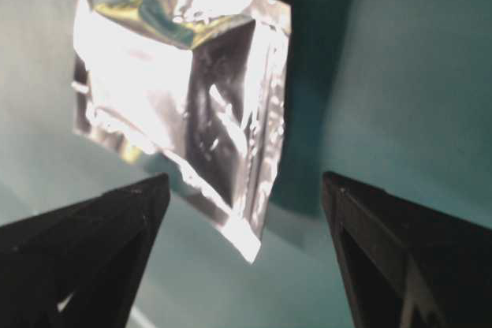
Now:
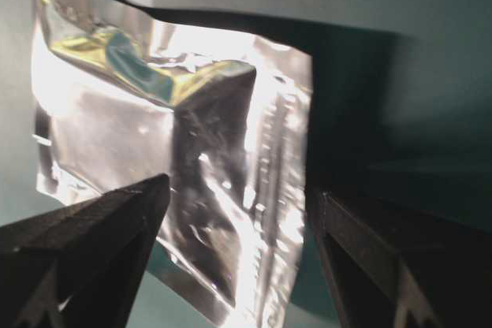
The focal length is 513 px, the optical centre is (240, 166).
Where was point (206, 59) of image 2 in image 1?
[217, 13]
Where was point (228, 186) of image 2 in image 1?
[230, 112]
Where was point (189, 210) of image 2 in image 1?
[200, 133]
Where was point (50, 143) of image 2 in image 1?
[87, 90]
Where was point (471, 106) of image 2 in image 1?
[397, 41]
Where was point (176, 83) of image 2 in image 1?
[194, 33]
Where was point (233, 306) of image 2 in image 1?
[231, 209]
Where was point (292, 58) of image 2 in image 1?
[278, 9]
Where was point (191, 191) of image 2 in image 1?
[202, 116]
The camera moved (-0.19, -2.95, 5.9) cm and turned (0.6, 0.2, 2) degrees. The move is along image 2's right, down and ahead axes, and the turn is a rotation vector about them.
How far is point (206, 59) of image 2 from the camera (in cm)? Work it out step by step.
In image 1: (217, 13)
Lens distortion: small
Without the rotation = (217, 13) rotated by (-0.6, -0.2, -2) degrees = (210, 20)
Parallax in y = 20 - 59 = -39 px
Pixels from centre = 20 - 166 = -146 px
Depth = (focal length × move down - pixels from centre × move ahead) / parallax = (513 × (-2.95) - (-146) × 5.9) / (-39) = (-1513.35 - (-861.4)) / (-39) = -651.95 / (-39) = 16.7 cm
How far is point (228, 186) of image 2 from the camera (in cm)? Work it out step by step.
In image 1: (230, 112)
Lens distortion: small
Without the rotation = (230, 112) rotated by (-0.6, -0.2, -2) degrees = (226, 118)
Parallax in y = 118 - 186 = -68 px
Pixels from centre = 118 - 166 = -48 px
Depth = (focal length × move down - pixels from centre × move ahead) / parallax = (513 × (-2.95) - (-48) × 5.9) / (-68) = (-1513.35 - (-283.2)) / (-68) = -1230.15 / (-68) = 18.1 cm
